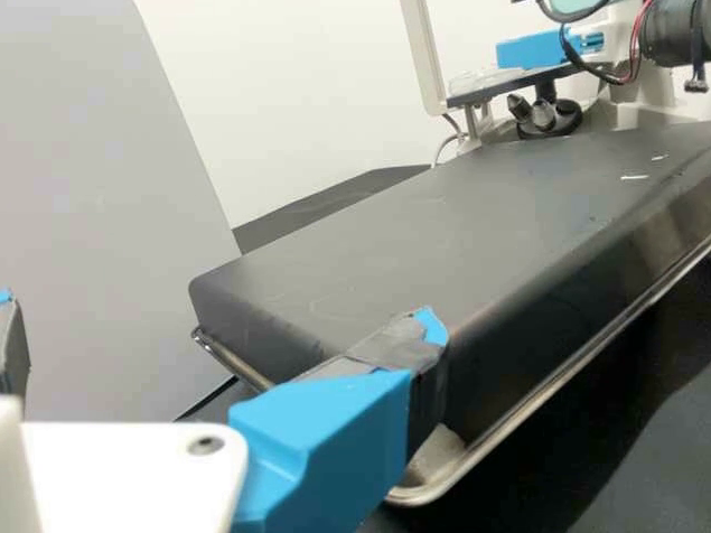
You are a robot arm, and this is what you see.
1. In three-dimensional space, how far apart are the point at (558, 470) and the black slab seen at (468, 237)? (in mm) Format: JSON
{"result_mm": 140}
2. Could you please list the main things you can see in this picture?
Dark upturned tray-like object, blue and white gripper parts, wires, gray panel, black surface
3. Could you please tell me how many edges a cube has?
A cube has twelve edges.
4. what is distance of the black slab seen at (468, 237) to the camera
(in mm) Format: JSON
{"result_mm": 312}
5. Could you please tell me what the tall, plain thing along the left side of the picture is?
It is a smooth, light gray panel with a slanted edge.
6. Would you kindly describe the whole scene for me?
A large dark, flat-topped object with rounded corners and a shiny metal rim rests on a black surface. Blue and white gripper parts reach in from the lower left, and more robotic-looking equipment with blue parts and wires stands at the upper right. A plain gray panel and a pale wall fill the background.
